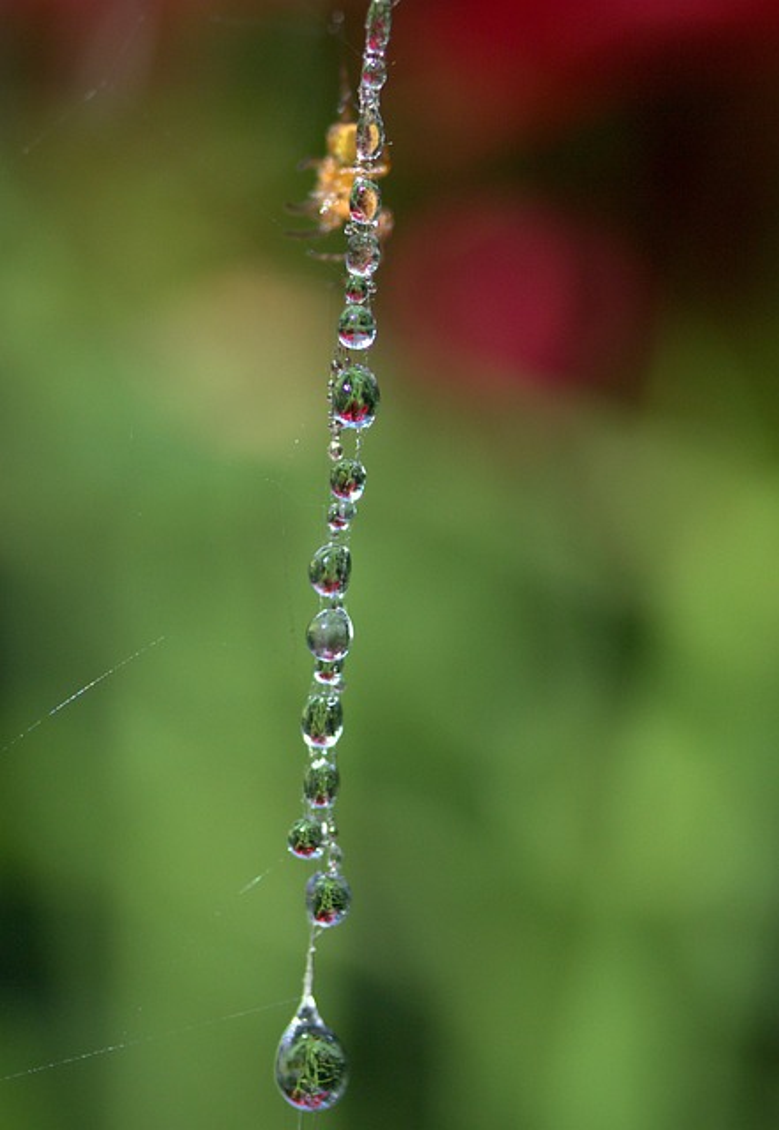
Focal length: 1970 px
[INFO] the blurred pink flower at pixel [518, 297] long side (cm): 2.8
[INFO] range to the blurred pink flower at pixel [518, 297] (cm): 20.7
